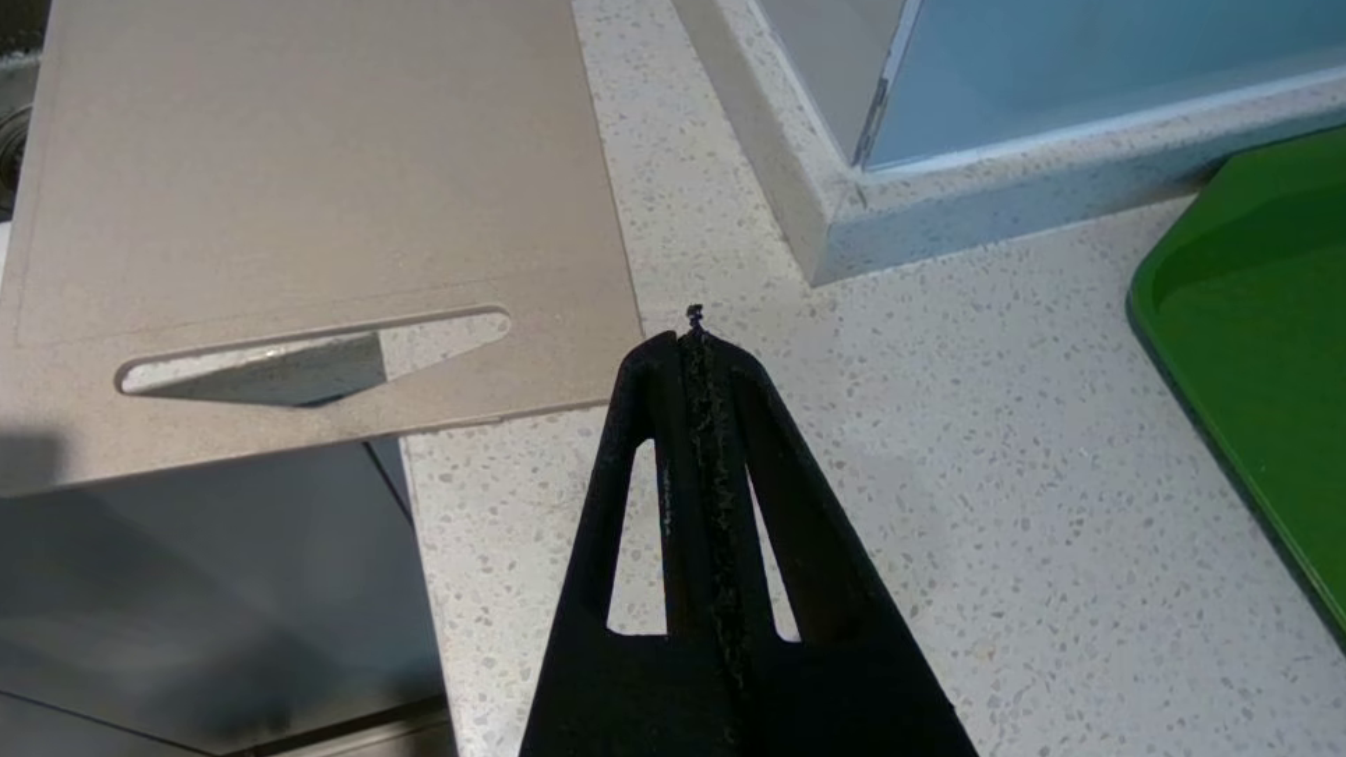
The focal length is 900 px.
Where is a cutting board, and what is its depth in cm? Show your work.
Pixel: (317, 163)
Edge pixels: (19, 197), (592, 107)
Size in the image = √((592 - 19)² + (197 - 107)²) = 580 px
True size ≈ 26.7 cm
Distance from the camera = focal length × true size / size in the image = 900 × 26.7 / 580 = 41.4 cm
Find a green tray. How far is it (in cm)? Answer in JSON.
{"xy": [1309, 306], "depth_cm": 34.8}
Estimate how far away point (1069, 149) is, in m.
0.340
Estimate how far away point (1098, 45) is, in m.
0.304
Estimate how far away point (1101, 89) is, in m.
0.326
